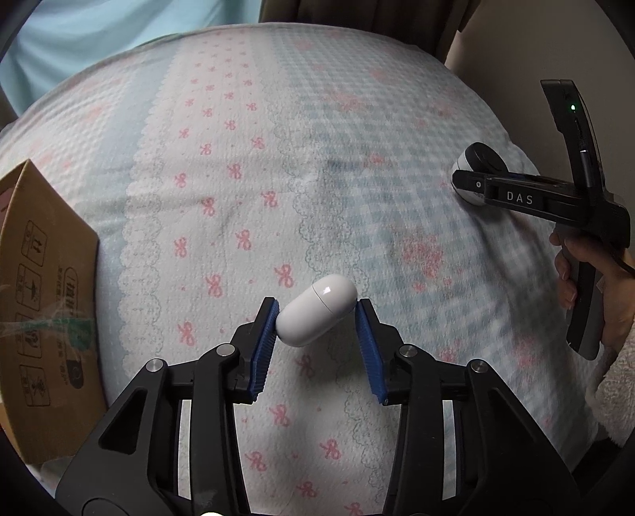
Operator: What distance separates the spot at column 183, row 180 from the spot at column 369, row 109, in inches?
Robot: 8.2 inches.
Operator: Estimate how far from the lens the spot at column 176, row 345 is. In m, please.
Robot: 0.125 metres.
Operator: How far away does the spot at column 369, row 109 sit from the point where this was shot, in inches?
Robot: 9.7 inches.
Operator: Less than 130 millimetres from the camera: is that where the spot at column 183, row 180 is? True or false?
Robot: False.
